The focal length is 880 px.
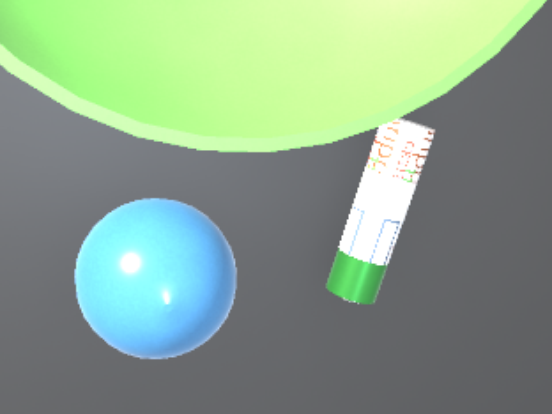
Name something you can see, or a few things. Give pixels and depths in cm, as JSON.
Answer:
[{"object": "battery", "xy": [379, 209], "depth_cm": 23.4}, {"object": "ball", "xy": [156, 278], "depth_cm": 19.6}]

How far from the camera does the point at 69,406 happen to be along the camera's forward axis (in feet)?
0.787

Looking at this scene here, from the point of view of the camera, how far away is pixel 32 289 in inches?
8.99

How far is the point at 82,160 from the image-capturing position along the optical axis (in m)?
0.223

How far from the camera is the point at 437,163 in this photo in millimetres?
250

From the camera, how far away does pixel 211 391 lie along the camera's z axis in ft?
0.820
